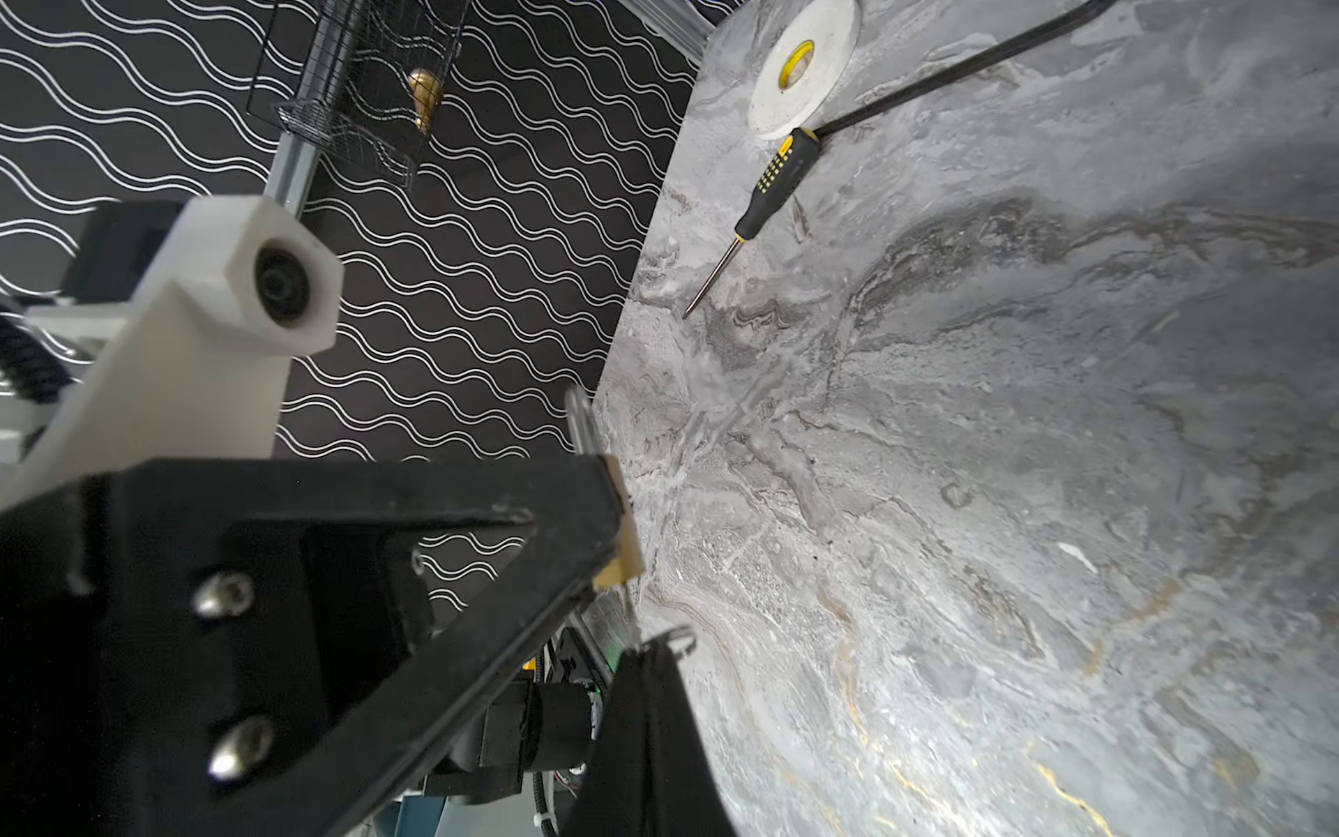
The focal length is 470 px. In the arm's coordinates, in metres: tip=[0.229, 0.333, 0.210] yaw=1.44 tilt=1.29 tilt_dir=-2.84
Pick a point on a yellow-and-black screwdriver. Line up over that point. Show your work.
Yellow-and-black screwdriver: at (802, 146)
Where the gripper would land: (641, 674)
Offset right in the picture ≈ -0.004 m
Offset up in the picture ≈ 0.358 m
Picture right, in the arm's axes = (cos(yaw), sin(yaw)) = (cos(1.44), sin(1.44)) = (0.130, 0.991)
Picture up, in the arm's axes = (-sin(yaw), cos(yaw)) = (-0.991, 0.130)
Move = offset right × picture right + offset up × picture up = -0.004 × (0.130, 0.991) + 0.358 × (-0.991, 0.130) = (-0.355, 0.043) m
New position = tip + move = (0.229, 0.333) + (-0.355, 0.043) = (-0.126, 0.376) m
Distance to move = √((-0.355)² + 0.043²) = 0.358 m
Already lined up (within 0.02 m)? 0.358 ≥ 0.02, so no
